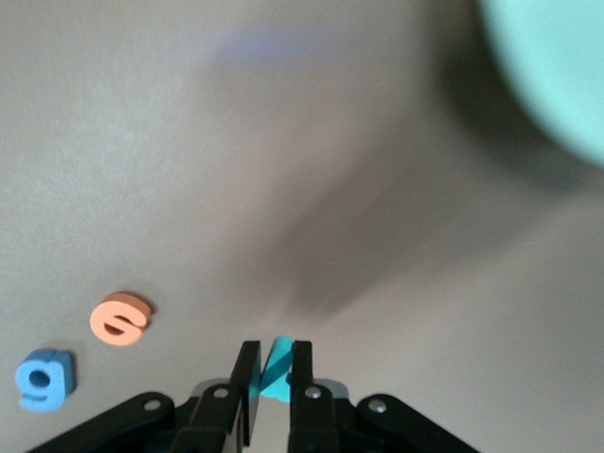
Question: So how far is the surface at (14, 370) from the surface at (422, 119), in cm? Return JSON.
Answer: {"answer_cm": 24.2}

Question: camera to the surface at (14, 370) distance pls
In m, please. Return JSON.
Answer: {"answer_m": 0.203}

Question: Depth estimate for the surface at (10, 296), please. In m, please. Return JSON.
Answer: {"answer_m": 0.188}

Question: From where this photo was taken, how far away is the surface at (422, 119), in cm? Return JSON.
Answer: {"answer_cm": 17.1}

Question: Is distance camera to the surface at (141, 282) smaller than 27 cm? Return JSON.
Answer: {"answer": true}

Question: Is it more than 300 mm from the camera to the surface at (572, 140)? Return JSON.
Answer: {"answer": false}

